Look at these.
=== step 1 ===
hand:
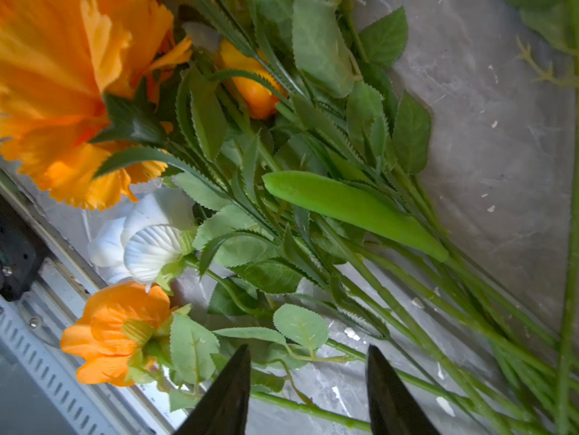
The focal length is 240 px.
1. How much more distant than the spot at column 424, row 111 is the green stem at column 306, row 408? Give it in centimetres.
Roughly 3.5 cm.
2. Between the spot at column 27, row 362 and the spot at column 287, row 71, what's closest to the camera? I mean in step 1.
The spot at column 287, row 71.
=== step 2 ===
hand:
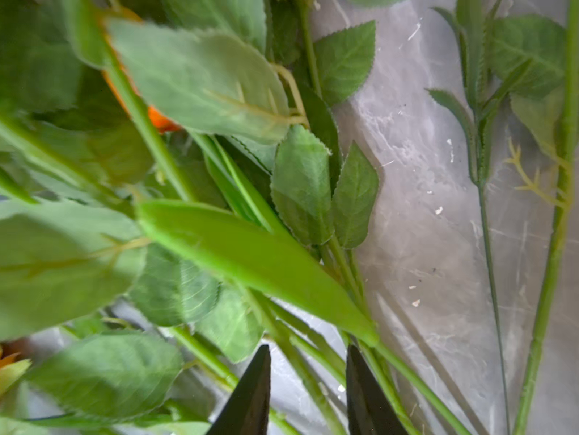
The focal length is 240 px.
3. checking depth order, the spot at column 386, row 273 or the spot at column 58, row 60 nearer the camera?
The spot at column 58, row 60.
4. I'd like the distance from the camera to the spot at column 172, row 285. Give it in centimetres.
Roughly 11.6 cm.
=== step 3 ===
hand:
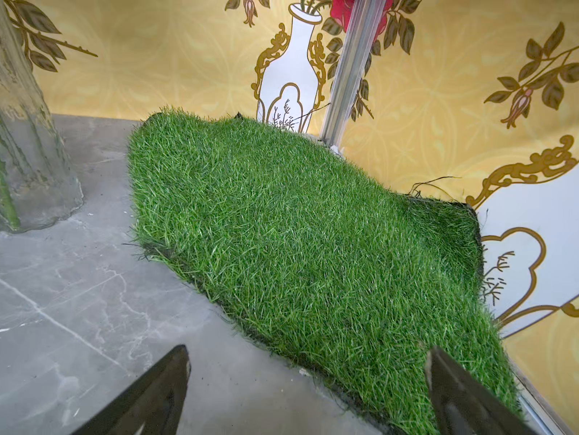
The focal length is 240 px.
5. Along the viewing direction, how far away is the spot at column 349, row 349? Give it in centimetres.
Roughly 19.8 cm.
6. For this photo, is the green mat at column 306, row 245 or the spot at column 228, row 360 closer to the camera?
The spot at column 228, row 360.
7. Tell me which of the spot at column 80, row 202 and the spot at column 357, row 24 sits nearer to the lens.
The spot at column 80, row 202.
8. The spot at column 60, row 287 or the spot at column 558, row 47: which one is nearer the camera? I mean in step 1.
The spot at column 558, row 47.
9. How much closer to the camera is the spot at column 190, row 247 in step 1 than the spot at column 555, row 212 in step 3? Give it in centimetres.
5.1 cm.
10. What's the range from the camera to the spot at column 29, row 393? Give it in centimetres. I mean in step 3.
Roughly 15.5 cm.
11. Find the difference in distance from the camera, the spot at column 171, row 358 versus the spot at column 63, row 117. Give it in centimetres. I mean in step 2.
Roughly 2.6 cm.
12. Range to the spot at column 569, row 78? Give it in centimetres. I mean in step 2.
Roughly 11.3 cm.
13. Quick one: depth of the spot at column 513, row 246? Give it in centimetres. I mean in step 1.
Roughly 15.5 cm.
